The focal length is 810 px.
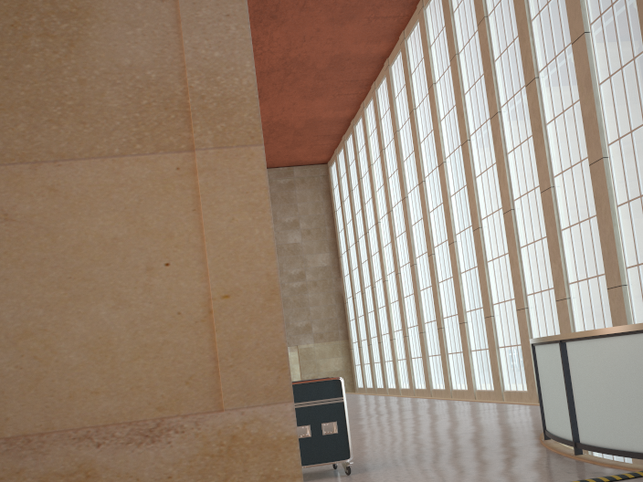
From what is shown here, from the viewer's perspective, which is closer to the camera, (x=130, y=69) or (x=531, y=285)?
(x=130, y=69)

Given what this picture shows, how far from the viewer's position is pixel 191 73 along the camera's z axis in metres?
6.60

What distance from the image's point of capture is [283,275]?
61003 millimetres

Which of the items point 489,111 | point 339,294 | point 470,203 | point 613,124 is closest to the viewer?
point 613,124

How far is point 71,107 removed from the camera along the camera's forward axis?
6.44 meters

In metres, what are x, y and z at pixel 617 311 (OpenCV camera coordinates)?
(8.05, 1.92, 21.75)

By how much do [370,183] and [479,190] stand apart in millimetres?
17855

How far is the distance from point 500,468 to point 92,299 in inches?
276

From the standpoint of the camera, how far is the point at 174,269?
6.33m

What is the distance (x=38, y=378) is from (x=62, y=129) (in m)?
1.93

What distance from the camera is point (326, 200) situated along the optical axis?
6252 cm

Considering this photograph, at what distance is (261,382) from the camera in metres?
6.25

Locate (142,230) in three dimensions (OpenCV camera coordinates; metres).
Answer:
(-1.39, -0.08, 6.35)

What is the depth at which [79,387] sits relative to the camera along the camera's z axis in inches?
239

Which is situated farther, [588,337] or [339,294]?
[339,294]

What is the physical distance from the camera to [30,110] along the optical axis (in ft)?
21.0

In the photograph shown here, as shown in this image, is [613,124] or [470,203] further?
[470,203]

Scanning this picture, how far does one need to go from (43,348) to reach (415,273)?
3581 cm

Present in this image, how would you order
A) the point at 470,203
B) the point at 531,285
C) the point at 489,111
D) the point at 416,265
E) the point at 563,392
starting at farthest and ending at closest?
the point at 416,265
the point at 470,203
the point at 489,111
the point at 531,285
the point at 563,392

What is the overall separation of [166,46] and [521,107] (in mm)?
22370

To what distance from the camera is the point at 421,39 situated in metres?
37.0

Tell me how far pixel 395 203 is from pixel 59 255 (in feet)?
127

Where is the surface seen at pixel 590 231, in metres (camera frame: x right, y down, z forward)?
(7.74, -0.27, 23.26)
